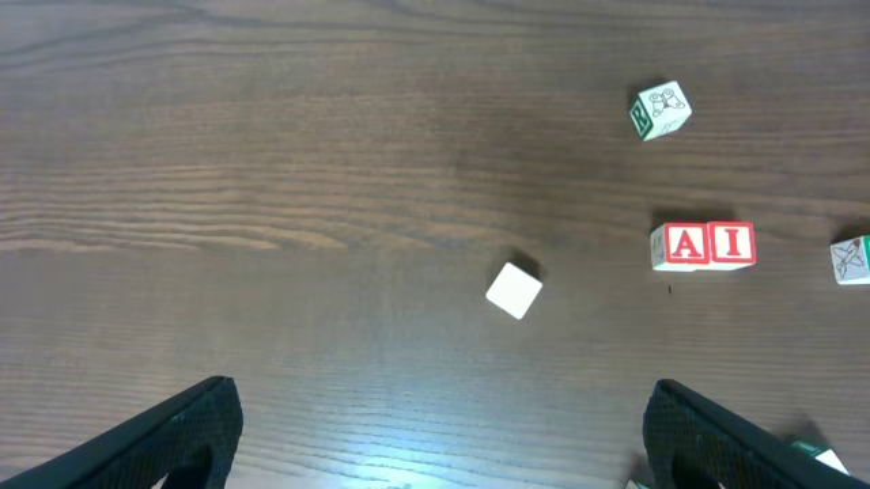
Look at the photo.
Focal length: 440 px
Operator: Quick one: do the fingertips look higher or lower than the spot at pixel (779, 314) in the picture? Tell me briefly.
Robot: In the picture, the fingertips appear lower than the spot at pixel (779, 314).
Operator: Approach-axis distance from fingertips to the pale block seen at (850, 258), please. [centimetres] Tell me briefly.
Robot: Roughly 20 centimeters ahead of the tips.
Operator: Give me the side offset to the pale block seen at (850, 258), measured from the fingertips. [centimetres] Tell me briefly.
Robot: Just about 29 centimeters to the right.
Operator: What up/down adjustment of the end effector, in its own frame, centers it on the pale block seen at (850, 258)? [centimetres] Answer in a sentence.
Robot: Go 7 centimeters down.
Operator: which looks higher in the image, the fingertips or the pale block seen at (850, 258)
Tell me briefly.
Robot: In the image, the pale block seen at (850, 258) appears higher than the fingertips.
